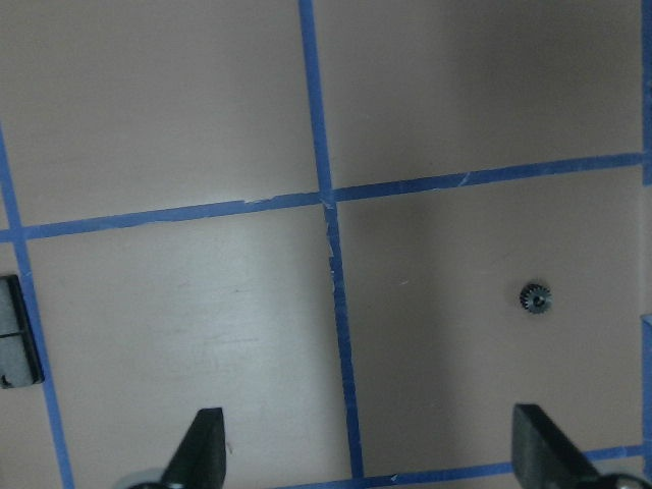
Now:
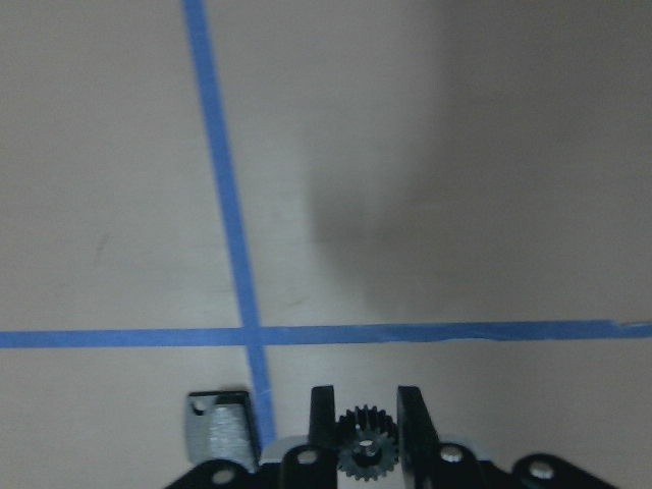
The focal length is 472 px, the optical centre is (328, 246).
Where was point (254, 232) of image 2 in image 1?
[8, 162]
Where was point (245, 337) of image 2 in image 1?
[11, 236]
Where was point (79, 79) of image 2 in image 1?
out of view
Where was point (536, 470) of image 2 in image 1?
on the gripper
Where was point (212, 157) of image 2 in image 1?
out of view
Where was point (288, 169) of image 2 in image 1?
[25, 118]
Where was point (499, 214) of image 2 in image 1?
[160, 138]
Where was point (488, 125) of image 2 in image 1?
[143, 83]
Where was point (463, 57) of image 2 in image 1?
[121, 43]
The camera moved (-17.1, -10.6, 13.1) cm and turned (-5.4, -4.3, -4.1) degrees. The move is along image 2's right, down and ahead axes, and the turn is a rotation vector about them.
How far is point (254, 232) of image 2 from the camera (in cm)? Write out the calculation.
Same point in image 1: (8, 162)
Lens distortion: small
Without the rotation = (8, 162) rotated by (5.4, 4.3, 4.1) degrees = (59, 99)
Parallax in x = 59 − 254 = -195 px
Pixels from centre = 59 − 328 = -269 px
Depth = (focal length × move right − pixels from centre × move ahead) / parallax = (472 × (-17.1) − (-269) × 13.1) / (-195) = (-8071.2 − (-3523.9)) / (-195) = -4547.3 / (-195) = 23.3 cm
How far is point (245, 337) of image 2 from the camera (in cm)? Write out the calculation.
Same point in image 1: (11, 236)
Lens distortion: small
Without the rotation = (11, 236) rotated by (5.4, 4.3, 4.1) degrees = (61, 172)
Parallax in x = 61 − 245 = -184 px
Pixels from centre = 61 − 328 = -267 px
Depth = (focal length × move right − pixels from centre × move ahead) / parallax = (472 × (-17.1) − (-267) × 13.1) / (-184) = (-8071.2 − (-3497.7)) / (-184) = -4573.5 / (-184) = 24.9 cm
